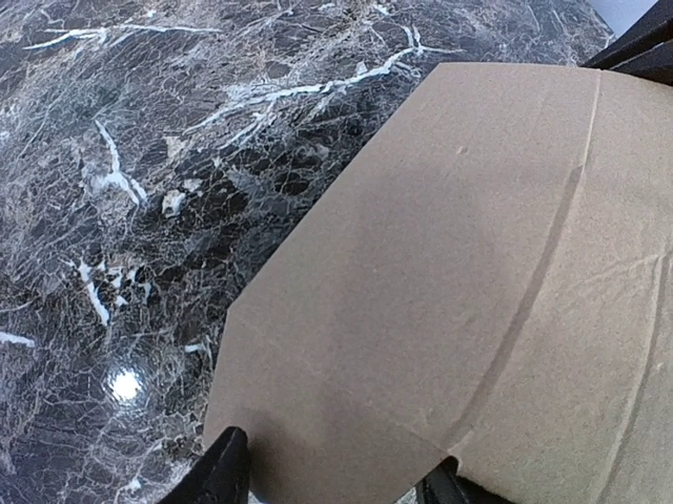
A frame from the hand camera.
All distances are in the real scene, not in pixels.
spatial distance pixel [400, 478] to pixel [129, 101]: 244 millimeters
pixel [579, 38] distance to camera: 311 millimeters
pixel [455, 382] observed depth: 80 millimeters
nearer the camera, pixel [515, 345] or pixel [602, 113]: pixel [515, 345]
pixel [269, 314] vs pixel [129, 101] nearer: pixel [269, 314]
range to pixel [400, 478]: 73 millimeters
